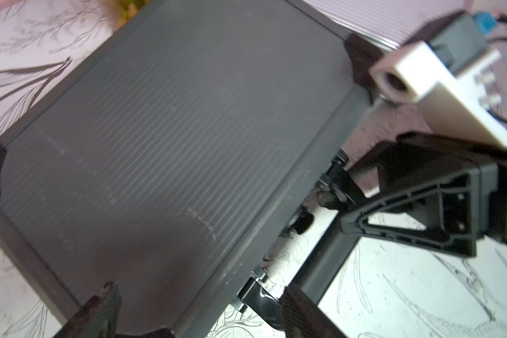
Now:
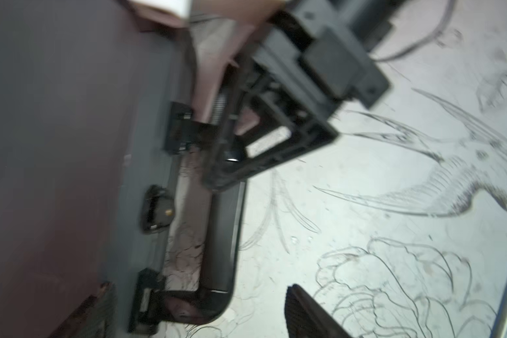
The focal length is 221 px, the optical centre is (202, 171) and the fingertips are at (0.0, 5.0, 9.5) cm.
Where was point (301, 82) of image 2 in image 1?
[481, 209]
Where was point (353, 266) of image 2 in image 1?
out of view
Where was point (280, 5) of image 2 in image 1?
[497, 145]
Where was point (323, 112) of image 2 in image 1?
[476, 236]
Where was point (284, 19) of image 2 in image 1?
out of view
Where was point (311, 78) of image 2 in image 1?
[489, 211]
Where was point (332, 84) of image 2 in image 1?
out of view
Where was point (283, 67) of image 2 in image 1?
[479, 191]
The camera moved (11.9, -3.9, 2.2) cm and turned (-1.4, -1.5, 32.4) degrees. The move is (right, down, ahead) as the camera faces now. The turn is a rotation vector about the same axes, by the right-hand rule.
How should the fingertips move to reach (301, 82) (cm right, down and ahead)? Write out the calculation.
Match in image 1: (481, 209)
Lens distortion: small
With the camera's turn undone = (481, 209) rotated by (1.4, 1.5, -32.4) degrees = (472, 42)
Parallax in x = 472 − 301 = 171 px
Pixels from centre = 472 − 202 = 270 px
Depth = (focal length × move right − pixels from centre × move ahead) ÷ parallax = (221 × 11.9 − 270 × 2.2) ÷ 171 = (2629.9 − 594) ÷ 171 = 2035.9 ÷ 171 = 11.9 cm
Right of the camera ≈ 5.4 cm
Down from the camera ≈ -4.5 cm
From the fingertips = (right, down, depth) − fingertips = (5.4, -4.5, 11.9) − (0.0, 5.0, 9.5) = (5.4, -9.5, 2.4) cm
Between the fingers? no
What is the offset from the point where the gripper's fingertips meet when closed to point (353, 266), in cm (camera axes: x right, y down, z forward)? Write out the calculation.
Match in image 1: out of view, so can't triangulate
Depth by eye ≈ 19.8 cm
Right of the camera ≈ 13.6 cm
Down from the camera ≈ 8.0 cm
From the fingertips = (right, down, depth) − fingertips = (13.6, 8.0, 19.8) − (0.0, 5.0, 9.5) = (13.6, 3.0, 10.3) cm
Between the fingers? no
